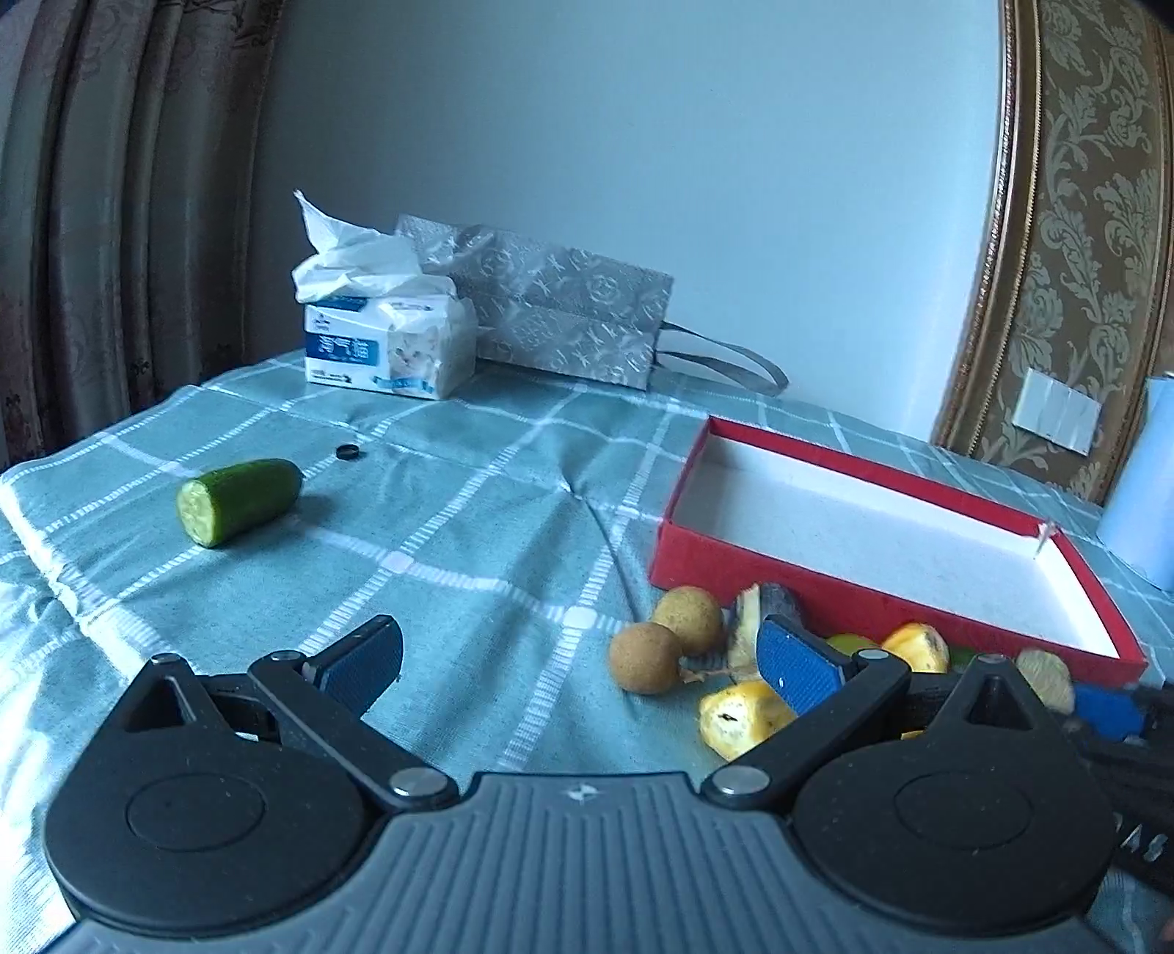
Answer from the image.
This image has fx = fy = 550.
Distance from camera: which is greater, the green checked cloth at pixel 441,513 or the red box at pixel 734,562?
the green checked cloth

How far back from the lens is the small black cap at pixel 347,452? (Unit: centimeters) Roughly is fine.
~32 cm

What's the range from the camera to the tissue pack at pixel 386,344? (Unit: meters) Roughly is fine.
~0.40 m

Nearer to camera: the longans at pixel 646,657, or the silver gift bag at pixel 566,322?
the longans

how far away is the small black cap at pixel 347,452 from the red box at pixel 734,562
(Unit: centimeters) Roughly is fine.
~23 cm

